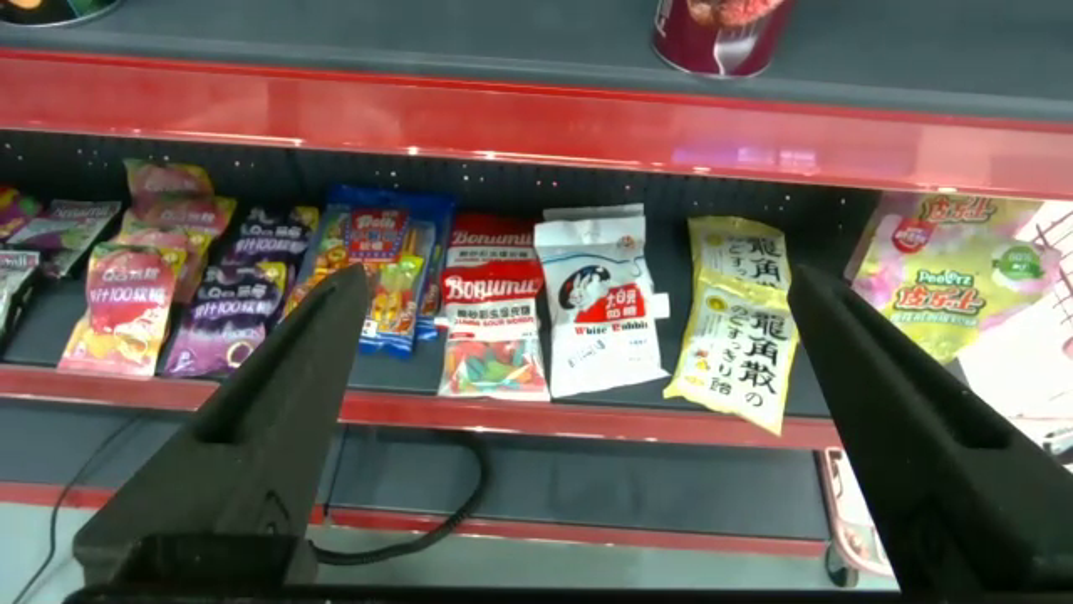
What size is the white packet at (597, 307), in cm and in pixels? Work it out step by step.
Real span ≈ 21.1 cm
Edge pixels: (585, 220), (609, 388)
Apparent span = sqrt((609 - 585)^2 + (388 - 220)^2) = 170 px
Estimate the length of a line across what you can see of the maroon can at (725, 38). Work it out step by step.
Real span ≈ 6.0 cm
Edge pixels: (654, 38), (777, 38)
Apparent span = 777 - 654 = 123 px
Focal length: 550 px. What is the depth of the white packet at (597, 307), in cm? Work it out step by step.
Depth = focal length * real span / apparent span = 550 * 21.1 / 170 = 68.3 cm
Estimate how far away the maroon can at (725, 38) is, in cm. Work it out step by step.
Depth = focal length * real span / apparent span = 550 * 6.0 / 123 = 26.8 cm
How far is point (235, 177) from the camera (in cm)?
75.7
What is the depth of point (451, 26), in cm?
30.6
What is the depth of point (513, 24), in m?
0.31
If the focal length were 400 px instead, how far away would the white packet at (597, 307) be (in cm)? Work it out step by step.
Depth = focal length * real span / apparent span = 400 * 21.1 / 170 = 49.6 cm
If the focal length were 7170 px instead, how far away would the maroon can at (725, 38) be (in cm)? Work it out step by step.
Depth = focal length * real span / apparent span = 7170 * 6.0 / 123 = 349.8 cm
